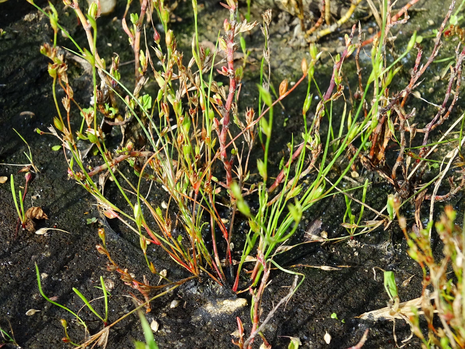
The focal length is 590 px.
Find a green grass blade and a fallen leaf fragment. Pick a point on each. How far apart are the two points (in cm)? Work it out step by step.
Green grass blade: at (52, 301), depth: about 15.8 cm
Fallen leaf fragment: at (397, 315), depth: about 16.8 cm
Gap in the image plane: about 9.5 cm
Depth gap = 16.8 - 15.8 = 1.0 cm
Distance = sqrt(gap in the image plane^2 + depth gap^2) = sqrt(9.5^2 + 1.0^2) = 9.6 cm
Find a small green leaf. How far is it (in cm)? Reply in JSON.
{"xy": [390, 284], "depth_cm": 15.4}
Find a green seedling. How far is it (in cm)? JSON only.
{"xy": [21, 204], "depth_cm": 18.6}
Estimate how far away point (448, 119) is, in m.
0.228
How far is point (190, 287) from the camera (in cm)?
18.3
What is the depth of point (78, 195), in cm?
20.5
